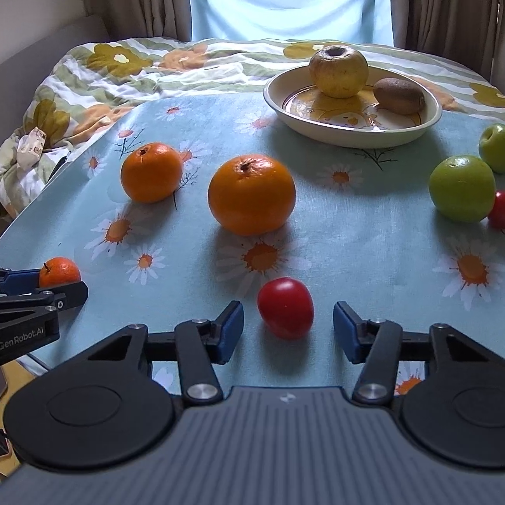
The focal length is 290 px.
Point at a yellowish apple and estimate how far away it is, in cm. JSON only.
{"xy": [337, 69], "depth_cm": 28.0}
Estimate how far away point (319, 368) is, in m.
0.148
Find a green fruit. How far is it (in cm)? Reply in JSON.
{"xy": [462, 188], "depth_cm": 17.8}
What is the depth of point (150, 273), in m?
0.192
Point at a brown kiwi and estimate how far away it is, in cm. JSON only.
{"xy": [402, 97], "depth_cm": 27.7}
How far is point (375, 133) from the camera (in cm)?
22.5
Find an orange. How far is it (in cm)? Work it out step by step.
Location: (251, 195)
Edge pixels: (208, 195), (295, 195)
Size in pixels = 295 - 208 = 87 px
True size ≈ 5.8 cm
Depth = focal length × true size / size in pixels = 290 × 5.8 / 87 = 19.3 cm
